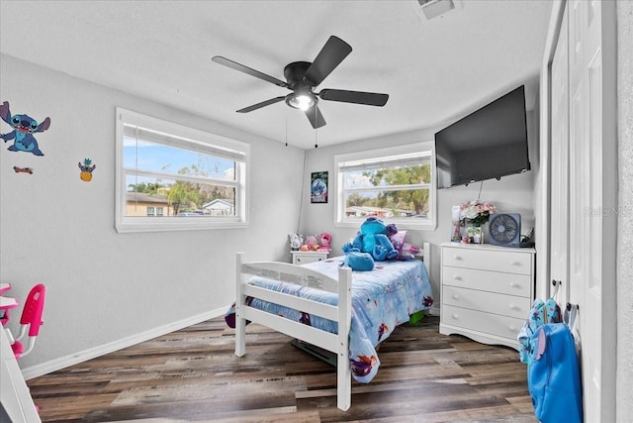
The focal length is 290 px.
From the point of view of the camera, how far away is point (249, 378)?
2031 mm

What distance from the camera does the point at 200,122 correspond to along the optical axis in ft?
10.1

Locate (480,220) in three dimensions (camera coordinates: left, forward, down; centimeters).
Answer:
(-166, 290, 9)

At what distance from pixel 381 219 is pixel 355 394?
2289 mm

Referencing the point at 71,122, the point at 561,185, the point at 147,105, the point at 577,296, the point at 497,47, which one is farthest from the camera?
the point at 147,105

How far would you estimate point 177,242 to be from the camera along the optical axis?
9.43 ft

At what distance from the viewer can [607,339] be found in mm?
607

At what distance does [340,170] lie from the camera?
13.6 ft

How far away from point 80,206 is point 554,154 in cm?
331

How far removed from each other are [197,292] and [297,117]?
215 cm

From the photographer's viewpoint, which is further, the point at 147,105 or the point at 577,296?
the point at 147,105

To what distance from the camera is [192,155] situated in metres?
3.08

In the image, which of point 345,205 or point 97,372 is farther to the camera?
point 345,205

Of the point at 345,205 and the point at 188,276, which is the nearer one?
the point at 188,276

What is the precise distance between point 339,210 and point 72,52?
314 centimetres

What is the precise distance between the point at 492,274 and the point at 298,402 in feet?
6.35

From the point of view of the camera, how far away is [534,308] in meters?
1.42

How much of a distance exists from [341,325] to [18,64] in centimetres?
279

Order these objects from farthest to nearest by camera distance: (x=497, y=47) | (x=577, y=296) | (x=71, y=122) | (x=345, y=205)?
(x=345, y=205)
(x=71, y=122)
(x=497, y=47)
(x=577, y=296)

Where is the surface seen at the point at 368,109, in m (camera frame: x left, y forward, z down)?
(-0.51, 2.83, -1.01)

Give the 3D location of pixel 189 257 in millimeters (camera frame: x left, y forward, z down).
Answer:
(1318, 2967, 472)

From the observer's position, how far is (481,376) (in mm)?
2061

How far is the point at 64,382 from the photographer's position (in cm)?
196
